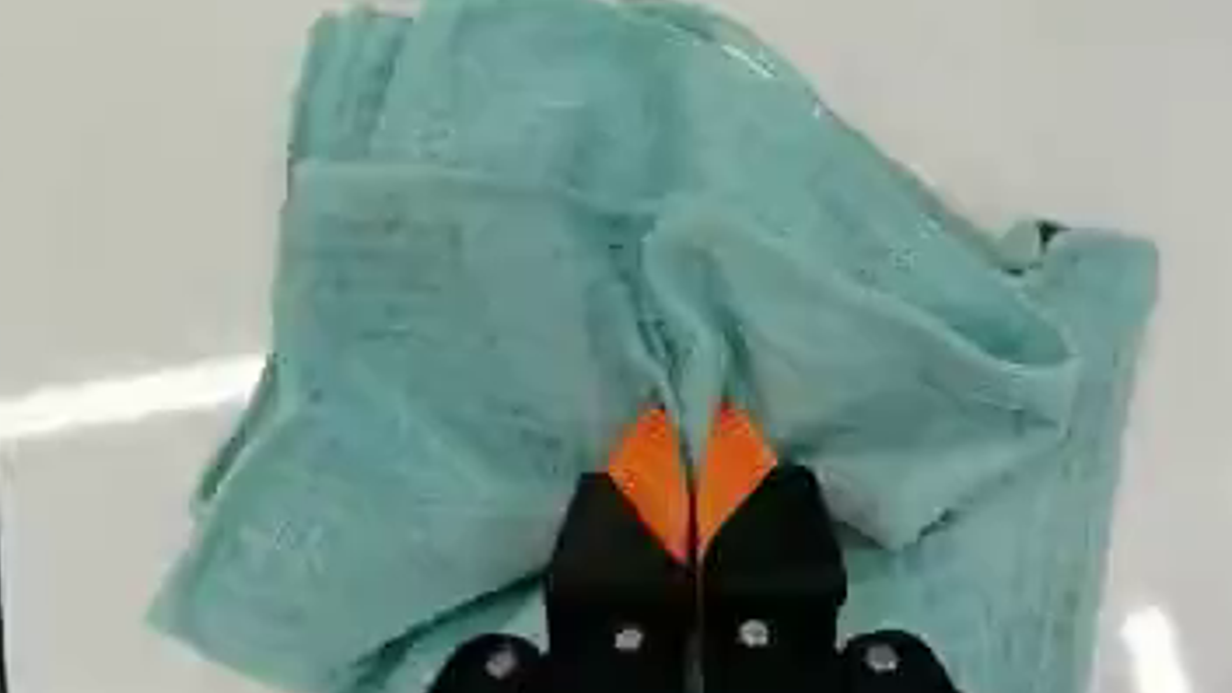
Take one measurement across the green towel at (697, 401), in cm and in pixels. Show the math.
Real size ~ 19.3 cm
Endpoints: (273, 329), (1112, 472)
Apparent size = sqrt((1112 - 273)**2 + (472 - 329)**2) = 851 px
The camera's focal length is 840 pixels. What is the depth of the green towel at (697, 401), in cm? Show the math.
Depth = focal length * real size / apparent size = 840 * 19.3 / 851 = 19.1 cm
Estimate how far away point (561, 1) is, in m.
0.210
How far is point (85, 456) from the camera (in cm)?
20.7
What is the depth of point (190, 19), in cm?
23.1
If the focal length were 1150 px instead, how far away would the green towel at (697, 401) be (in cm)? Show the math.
Depth = focal length * real size / apparent size = 1150 * 19.3 / 851 = 26.1 cm
